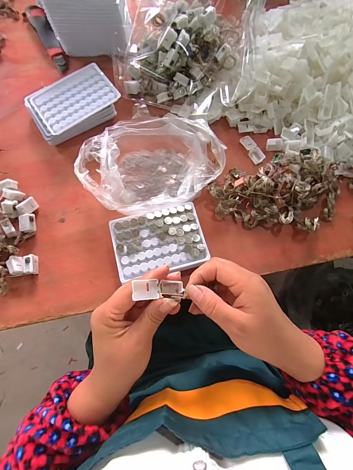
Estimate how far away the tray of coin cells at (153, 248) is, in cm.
36.1
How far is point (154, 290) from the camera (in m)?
0.24
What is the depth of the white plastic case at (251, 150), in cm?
42.3
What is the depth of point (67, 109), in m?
0.40
